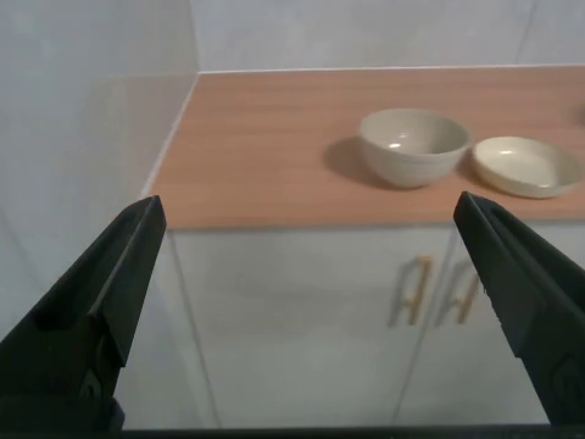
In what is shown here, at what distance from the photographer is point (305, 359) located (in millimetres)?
712

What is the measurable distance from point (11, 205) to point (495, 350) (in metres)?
0.766

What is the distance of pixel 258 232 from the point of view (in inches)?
20.05

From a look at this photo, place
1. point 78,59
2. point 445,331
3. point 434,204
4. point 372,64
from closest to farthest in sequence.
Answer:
point 78,59 < point 434,204 < point 445,331 < point 372,64

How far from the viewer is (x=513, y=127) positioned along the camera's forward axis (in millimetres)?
711

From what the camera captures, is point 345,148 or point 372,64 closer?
point 345,148

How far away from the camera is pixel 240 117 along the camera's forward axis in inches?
28.36

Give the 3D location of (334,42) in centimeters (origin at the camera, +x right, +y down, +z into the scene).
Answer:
(9.5, -40.4, 90.8)

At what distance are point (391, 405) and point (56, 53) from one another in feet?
2.805

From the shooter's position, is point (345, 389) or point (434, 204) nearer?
point (434, 204)

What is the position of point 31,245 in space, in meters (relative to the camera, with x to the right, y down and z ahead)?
(-0.199, 0.020, 0.296)

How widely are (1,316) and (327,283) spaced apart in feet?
1.326

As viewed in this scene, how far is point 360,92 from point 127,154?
1.738ft

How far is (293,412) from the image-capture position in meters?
0.852

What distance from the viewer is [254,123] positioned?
701 mm

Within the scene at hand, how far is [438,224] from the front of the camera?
521 millimetres

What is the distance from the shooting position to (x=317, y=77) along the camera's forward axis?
2.980ft

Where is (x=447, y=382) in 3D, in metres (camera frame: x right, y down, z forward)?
(0.310, 0.324, 0.793)

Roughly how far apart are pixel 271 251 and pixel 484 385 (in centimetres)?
58.1

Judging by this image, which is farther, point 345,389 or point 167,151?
point 345,389

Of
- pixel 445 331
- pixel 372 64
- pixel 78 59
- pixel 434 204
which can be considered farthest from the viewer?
pixel 372 64

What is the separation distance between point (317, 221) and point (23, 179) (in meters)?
0.304

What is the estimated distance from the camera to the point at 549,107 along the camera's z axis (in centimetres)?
79.5
